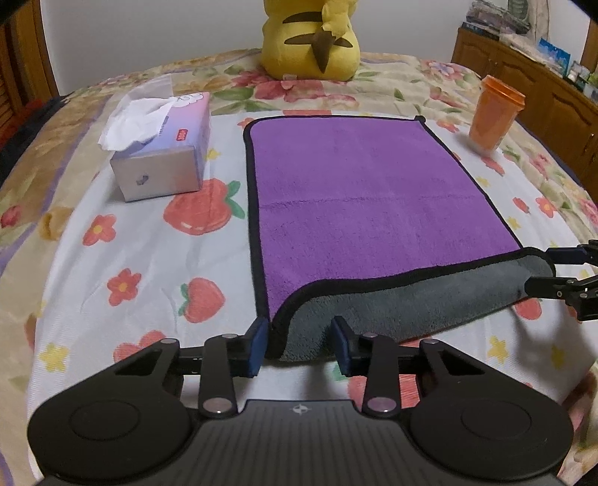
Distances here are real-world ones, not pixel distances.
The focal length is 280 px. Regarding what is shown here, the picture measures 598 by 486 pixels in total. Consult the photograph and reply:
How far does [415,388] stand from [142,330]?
200mm

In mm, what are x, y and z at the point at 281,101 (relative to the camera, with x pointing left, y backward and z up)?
(40, -470, 301)

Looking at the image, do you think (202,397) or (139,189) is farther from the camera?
(139,189)

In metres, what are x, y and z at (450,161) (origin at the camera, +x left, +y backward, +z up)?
(-0.216, -0.348, 0.143)

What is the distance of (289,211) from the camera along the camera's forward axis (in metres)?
0.26

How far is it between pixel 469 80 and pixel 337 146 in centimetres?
89.3

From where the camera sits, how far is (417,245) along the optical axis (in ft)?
0.80

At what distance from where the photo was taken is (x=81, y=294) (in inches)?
7.28

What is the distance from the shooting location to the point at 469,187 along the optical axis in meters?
0.31

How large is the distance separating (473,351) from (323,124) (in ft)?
1.13

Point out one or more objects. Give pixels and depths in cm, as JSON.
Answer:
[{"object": "tissue box", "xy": [165, 150], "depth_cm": 22.4}, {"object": "yellow plush toy", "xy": [310, 37], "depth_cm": 45.3}, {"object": "purple towel", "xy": [366, 194], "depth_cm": 28.1}]

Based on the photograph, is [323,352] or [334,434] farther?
[323,352]

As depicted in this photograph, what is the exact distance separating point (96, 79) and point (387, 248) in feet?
6.07

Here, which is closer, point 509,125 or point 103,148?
point 103,148

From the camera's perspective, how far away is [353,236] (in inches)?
9.62

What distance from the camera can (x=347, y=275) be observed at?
218 millimetres

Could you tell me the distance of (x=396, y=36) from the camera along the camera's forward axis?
4.118ft

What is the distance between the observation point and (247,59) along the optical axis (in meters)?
0.63
